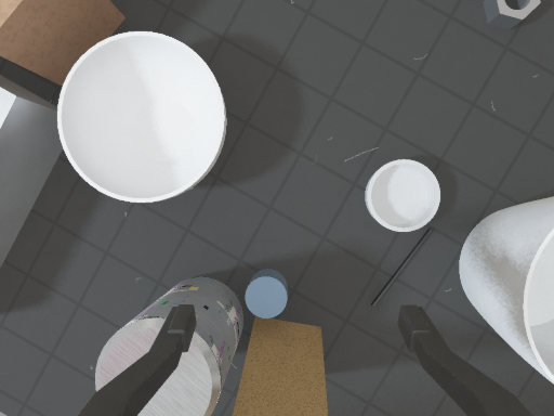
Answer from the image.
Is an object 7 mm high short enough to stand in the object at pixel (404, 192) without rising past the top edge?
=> yes
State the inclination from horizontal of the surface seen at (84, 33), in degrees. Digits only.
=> 90
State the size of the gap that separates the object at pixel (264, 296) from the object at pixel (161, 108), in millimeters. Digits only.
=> 87
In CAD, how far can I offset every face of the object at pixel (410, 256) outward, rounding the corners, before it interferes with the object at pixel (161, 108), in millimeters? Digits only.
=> 176
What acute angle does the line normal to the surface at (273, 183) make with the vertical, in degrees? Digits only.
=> 0
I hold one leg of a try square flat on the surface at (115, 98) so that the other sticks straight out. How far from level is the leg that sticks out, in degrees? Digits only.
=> 50
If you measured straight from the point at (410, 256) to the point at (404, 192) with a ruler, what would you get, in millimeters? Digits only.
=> 55
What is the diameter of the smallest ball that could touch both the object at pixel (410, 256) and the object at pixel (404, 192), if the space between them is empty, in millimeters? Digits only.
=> 11
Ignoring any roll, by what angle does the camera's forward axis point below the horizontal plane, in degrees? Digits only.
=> 87
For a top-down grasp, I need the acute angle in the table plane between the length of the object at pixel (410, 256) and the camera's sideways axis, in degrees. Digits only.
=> 54
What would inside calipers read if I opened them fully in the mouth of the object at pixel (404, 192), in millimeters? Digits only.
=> 52
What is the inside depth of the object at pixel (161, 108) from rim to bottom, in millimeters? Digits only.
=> 48
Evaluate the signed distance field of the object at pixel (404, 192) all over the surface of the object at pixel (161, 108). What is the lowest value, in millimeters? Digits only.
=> 120
